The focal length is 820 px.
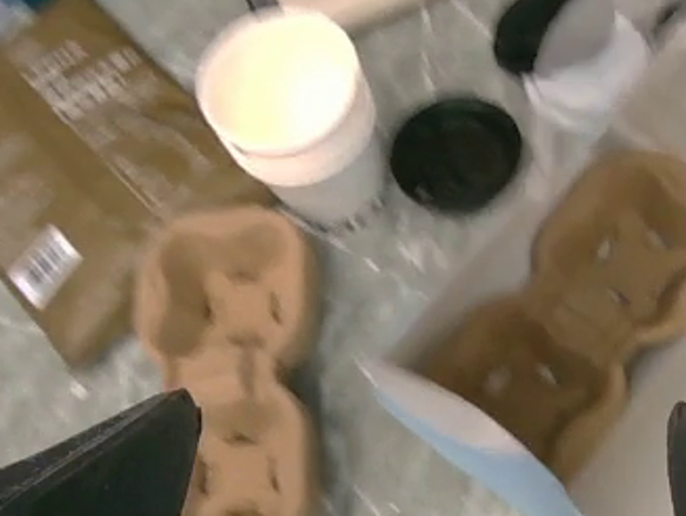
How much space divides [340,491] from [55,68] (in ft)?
1.275

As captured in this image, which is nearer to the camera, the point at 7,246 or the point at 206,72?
the point at 206,72

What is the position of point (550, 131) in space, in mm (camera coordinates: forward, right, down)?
(571, 146, -89)

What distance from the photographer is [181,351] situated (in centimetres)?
52.1

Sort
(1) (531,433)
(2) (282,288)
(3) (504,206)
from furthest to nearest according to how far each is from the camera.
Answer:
(3) (504,206) > (2) (282,288) > (1) (531,433)

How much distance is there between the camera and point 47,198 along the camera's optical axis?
2.004 feet

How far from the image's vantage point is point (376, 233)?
57.3 centimetres

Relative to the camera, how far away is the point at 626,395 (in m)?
0.440

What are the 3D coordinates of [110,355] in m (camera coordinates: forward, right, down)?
(0.586, -0.157, 0.068)

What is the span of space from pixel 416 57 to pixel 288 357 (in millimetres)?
258

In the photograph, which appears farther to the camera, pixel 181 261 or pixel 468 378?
pixel 181 261

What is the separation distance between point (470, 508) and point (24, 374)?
1.063 feet

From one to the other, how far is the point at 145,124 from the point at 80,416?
0.208m

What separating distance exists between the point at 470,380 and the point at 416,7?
0.996 ft

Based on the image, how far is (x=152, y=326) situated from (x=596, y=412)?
0.884ft

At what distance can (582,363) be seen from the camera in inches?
17.97

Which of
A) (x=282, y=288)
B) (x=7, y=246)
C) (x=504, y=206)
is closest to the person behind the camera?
(x=282, y=288)

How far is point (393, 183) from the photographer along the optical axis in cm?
58.4

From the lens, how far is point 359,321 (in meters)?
0.550

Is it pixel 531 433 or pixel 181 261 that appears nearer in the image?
pixel 531 433

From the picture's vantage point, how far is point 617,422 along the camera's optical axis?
0.438m

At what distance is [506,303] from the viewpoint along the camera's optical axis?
19.15 inches

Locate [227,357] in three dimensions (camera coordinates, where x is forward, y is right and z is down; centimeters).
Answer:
(49.2, -6.6, 5.9)
